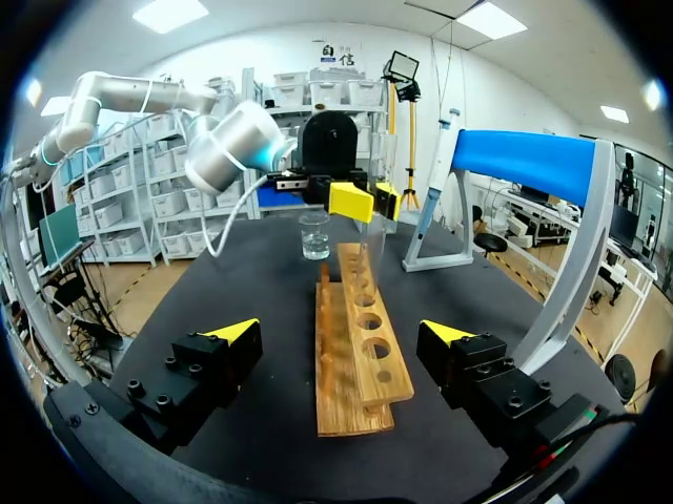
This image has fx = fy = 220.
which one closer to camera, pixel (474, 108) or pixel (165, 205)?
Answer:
Pixel (165, 205)
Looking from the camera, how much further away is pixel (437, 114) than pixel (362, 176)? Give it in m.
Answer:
1.85 metres
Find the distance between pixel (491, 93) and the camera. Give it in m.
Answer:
1.98 metres
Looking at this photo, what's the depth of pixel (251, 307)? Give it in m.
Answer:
0.32 metres
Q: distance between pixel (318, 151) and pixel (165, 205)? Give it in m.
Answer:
2.24 metres
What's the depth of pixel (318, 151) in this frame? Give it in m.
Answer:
0.23 metres
